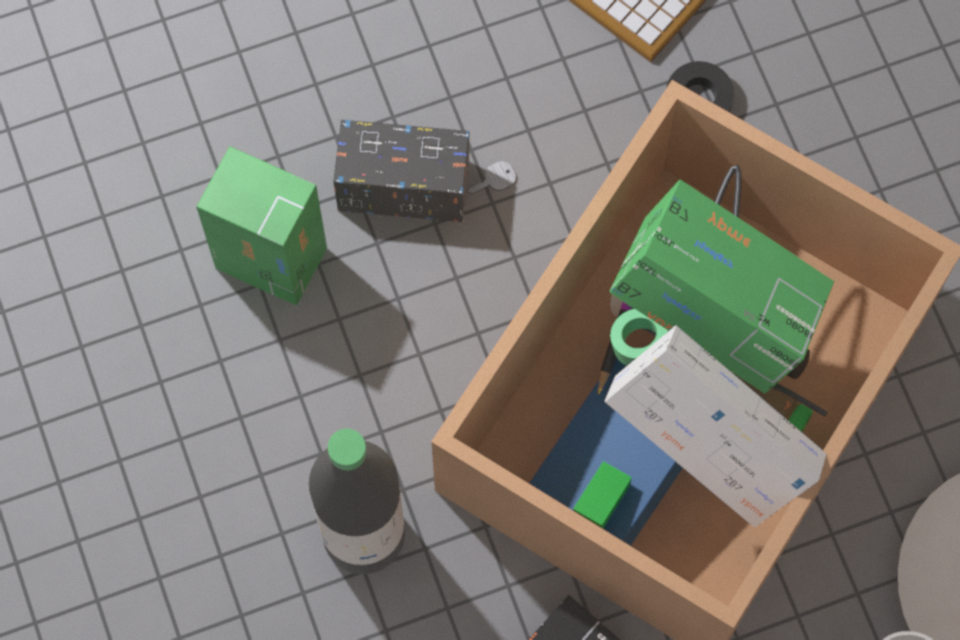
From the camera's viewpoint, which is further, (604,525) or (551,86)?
(551,86)

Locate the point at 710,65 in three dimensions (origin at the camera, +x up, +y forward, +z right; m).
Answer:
(0.248, 2.296, 0.224)

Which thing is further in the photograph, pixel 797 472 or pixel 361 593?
pixel 361 593

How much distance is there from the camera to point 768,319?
201.2 centimetres

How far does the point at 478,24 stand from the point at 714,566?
58.7 cm

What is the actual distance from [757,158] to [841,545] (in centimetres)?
36.3

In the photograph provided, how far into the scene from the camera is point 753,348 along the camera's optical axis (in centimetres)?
202.1

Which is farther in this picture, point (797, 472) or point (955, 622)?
point (955, 622)

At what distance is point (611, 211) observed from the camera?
2134mm

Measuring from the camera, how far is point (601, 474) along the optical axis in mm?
2096

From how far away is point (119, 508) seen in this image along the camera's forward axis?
217.6 cm

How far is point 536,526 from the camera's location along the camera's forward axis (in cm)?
206.7

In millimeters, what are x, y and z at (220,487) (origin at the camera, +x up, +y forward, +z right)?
(-155, 2182, -240)

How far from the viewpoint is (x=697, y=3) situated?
7.622 ft

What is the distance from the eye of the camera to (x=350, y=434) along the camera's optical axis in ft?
6.187

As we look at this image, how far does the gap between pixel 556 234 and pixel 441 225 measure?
11.1 cm

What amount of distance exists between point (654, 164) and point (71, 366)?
1.901 feet

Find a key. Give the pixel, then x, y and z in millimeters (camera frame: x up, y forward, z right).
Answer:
(496, 177), at (137, 2276, 16)
